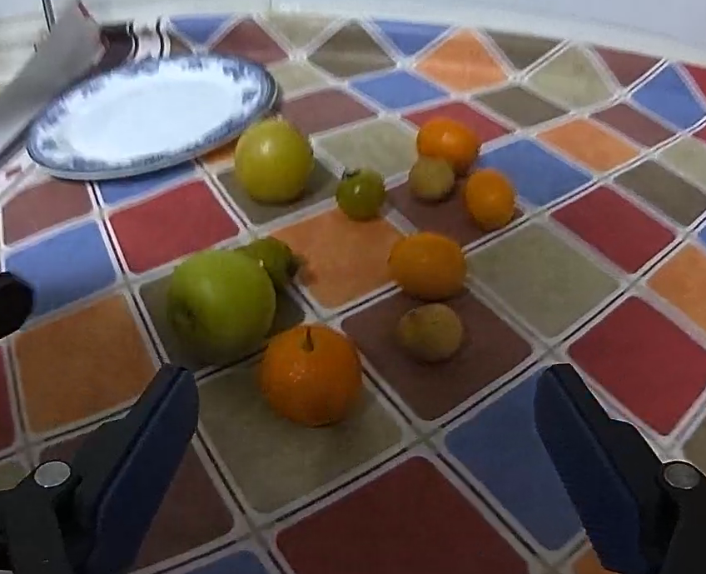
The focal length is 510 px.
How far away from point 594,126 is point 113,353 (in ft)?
1.30

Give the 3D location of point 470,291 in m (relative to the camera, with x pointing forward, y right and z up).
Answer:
(0.261, 0.061, -0.003)

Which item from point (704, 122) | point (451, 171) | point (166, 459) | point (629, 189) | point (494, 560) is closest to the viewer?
point (166, 459)

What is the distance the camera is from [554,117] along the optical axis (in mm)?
397

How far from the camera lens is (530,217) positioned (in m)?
0.30

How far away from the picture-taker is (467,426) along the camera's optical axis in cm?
20.7

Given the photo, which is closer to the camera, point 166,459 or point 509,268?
point 166,459

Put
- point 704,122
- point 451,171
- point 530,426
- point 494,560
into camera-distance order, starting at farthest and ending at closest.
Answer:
point 704,122 > point 451,171 > point 530,426 > point 494,560

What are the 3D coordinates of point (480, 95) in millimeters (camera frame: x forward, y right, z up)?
(424, 114, 169)

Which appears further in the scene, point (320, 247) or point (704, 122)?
point (704, 122)

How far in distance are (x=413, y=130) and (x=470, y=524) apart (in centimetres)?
28.9

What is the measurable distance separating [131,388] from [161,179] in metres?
0.17

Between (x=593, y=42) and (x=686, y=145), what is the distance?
14.4cm

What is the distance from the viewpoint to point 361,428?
207 millimetres

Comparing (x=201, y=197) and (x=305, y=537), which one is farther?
(x=201, y=197)

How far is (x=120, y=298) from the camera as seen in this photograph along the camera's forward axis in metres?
0.25

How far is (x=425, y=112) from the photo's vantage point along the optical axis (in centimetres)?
39.5

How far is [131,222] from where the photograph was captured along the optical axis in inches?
11.73

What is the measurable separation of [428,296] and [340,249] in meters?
0.06

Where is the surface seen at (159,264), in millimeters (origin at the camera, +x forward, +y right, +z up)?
(273, -108, 11)

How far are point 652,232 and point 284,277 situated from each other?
0.23 meters

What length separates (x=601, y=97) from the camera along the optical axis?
0.43 meters

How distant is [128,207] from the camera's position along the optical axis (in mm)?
309
